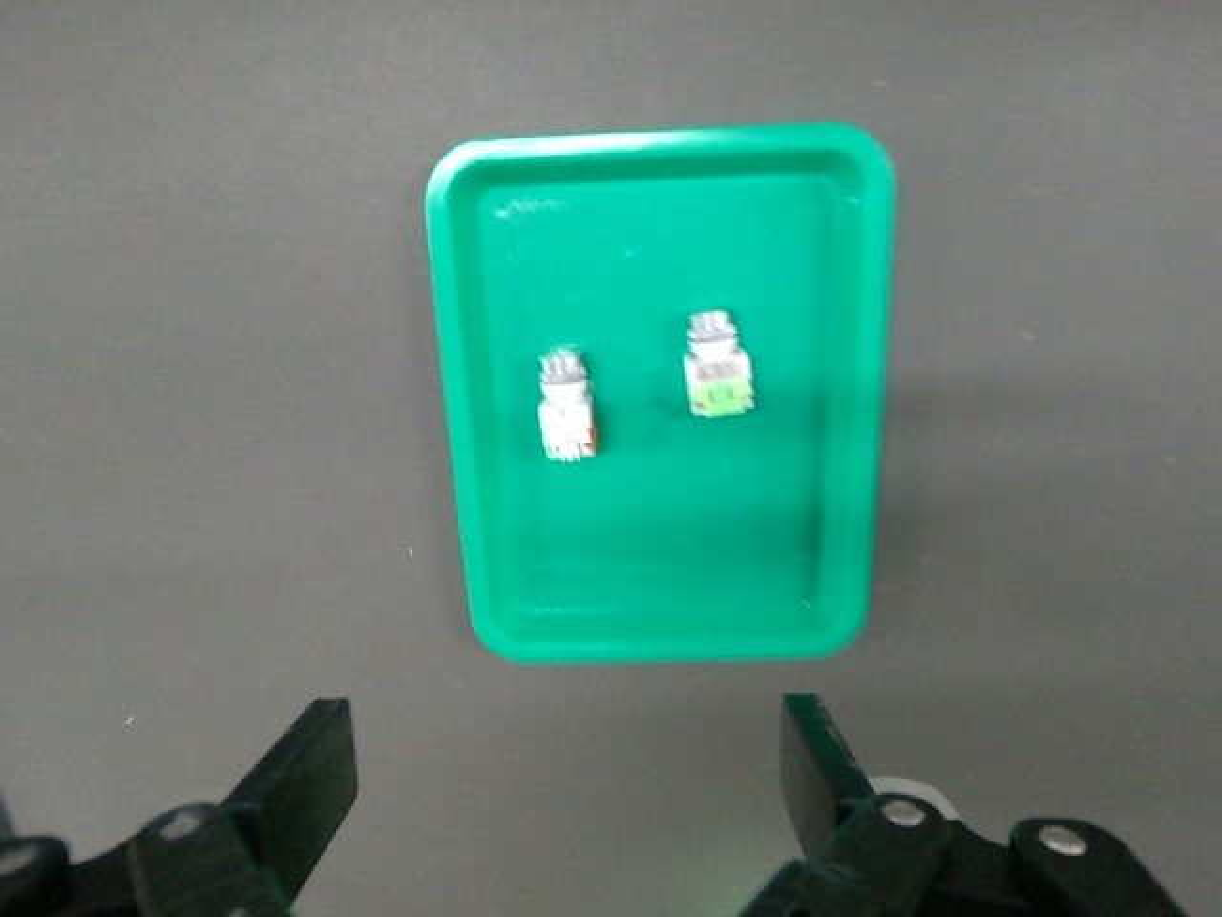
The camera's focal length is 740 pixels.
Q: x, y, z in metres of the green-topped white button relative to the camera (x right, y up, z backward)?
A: [0.060, 0.060, -0.441]
